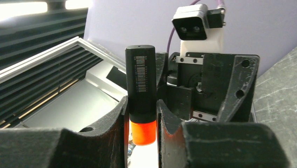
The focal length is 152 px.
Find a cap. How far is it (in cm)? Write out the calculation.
Location: (143, 132)
Edges: (143, 123), (144, 145)
Apparent span = √((144 − 143)² + (145 − 123)²) = 22 px
Real span ≈ 2.2 cm
Depth = focal length × real span ÷ apparent span = 152 × 2.2 ÷ 22 = 15.2 cm
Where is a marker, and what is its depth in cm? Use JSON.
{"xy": [141, 80], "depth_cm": 12.9}
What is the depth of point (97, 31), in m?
0.892
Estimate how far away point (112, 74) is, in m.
1.265
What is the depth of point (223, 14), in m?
0.178
